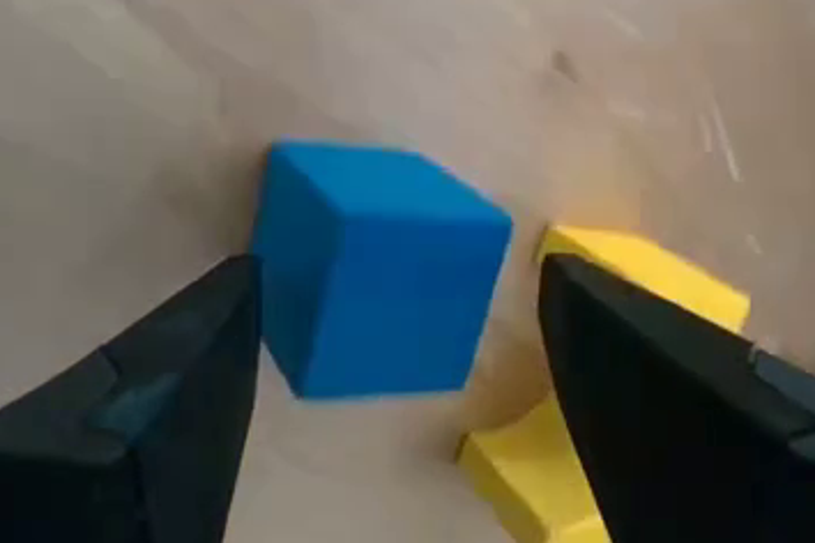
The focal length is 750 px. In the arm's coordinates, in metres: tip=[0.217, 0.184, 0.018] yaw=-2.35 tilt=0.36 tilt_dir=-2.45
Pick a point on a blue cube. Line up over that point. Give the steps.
Blue cube: pixel (381, 265)
Where the gripper would land: (414, 289)
Offset right in the picture ≈ -0.006 m
Offset up in the picture ≈ 0.006 m
Picture right, in the arm's axes = (cos(yaw), sin(yaw)) = (cos(-2.35), sin(-2.35)) = (-0.703, -0.711)
Picture up, in the arm's axes = (-sin(yaw), cos(yaw)) = (0.711, -0.703)
Move = offset right * picture right + offset up * picture up = -0.006 * (-0.703, -0.711) + 0.006 * (0.711, -0.703) = (0.008, 0.000) m
Target = tip + move = (0.217, 0.184) + (0.008, 0.000) = (0.225, 0.184) m
Length of the move = sqrt(0.008^2 + 0.000^2) = 0.008 m
Lined up to begin with (within 0.02 m)? 0.008 < 0.02, so yes
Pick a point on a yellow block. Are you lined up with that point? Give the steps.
Yellow block: pixel (542, 475)
Where the gripper would land: (414, 289)
Offset right in the picture ≈ 0.039 m
Offset up in the picture ≈ -0.062 m
Picture right, in the arm's axes = (cos(yaw), sin(yaw)) = (cos(-2.35), sin(-2.35)) = (-0.703, -0.711)
Picture up, in the arm's axes = (-sin(yaw), cos(yaw)) = (0.711, -0.703)
Move = offset right * picture right + offset up * picture up = 0.039 * (-0.703, -0.711) + (-0.062) * (0.711, -0.703) = (-0.071, 0.016) m
Target = tip + move = (0.217, 0.184) + (-0.071, 0.016) = (0.146, 0.200) m
Length of the move = sqrt((-0.071)^2 + 0.016^2) = 0.073 m
Lined up (within 0.02 m)? 0.073 >= 0.02, so no
